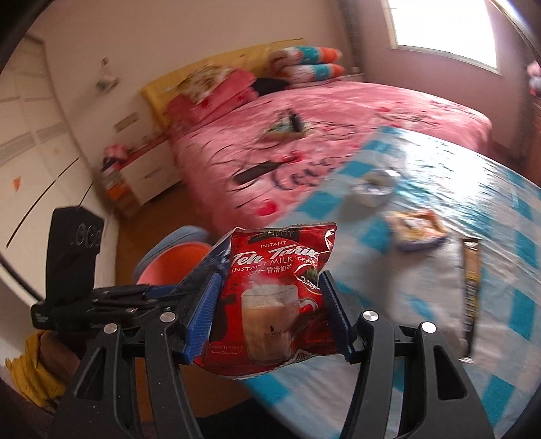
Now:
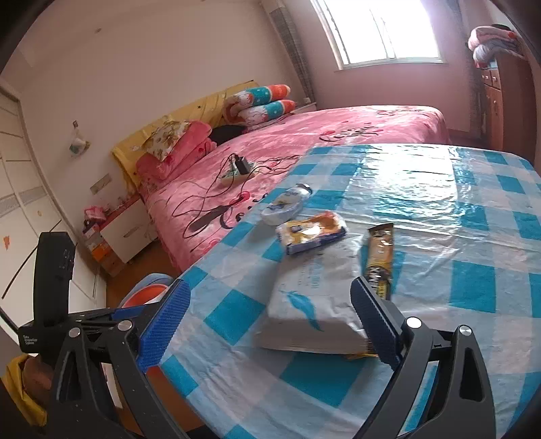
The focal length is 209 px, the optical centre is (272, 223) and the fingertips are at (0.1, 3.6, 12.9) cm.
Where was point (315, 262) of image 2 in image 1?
[426, 264]
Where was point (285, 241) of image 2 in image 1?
[401, 235]
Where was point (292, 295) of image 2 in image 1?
[413, 299]
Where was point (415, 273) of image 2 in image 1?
[492, 292]
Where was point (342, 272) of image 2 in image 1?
[452, 281]
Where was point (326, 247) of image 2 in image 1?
[433, 249]
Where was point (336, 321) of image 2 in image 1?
[451, 331]
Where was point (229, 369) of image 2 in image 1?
[331, 374]
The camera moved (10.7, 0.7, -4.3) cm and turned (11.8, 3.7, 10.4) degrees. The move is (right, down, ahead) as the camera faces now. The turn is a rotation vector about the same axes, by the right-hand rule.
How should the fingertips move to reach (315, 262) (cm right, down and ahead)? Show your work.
Same point in image 1: (426, 264)
Lens distortion: too large to triangulate
Depth by eye: about 20.4 cm
Right of the camera = (x - centre x) * depth / focal length = (315 - 272) * 20.4 / 209 = 4.2 cm
Down from the camera = (y - centre y) * depth / focal length = (262 - 223) * 20.4 / 209 = 3.8 cm
From the fingertips = (right, down, depth) - fingertips = (4.2, 3.8, 20.4) - (0.1, 3.6, 12.9) = (4.1, 0.2, 7.5) cm
If I closed now, would that point be between the fingertips? no
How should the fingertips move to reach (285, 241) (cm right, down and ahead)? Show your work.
Same point in image 1: (401, 235)
Lens distortion: too large to triangulate
Depth by eye: about 22.5 cm
Right of the camera = (x - centre x) * depth / focal length = (285 - 272) * 22.5 / 209 = 1.4 cm
Down from the camera = (y - centre y) * depth / focal length = (241 - 223) * 22.5 / 209 = 1.9 cm
From the fingertips = (right, down, depth) - fingertips = (1.4, 1.9, 22.5) - (0.1, 3.6, 12.9) = (1.3, -1.7, 9.6) cm
If I closed now, would that point be between the fingertips? no
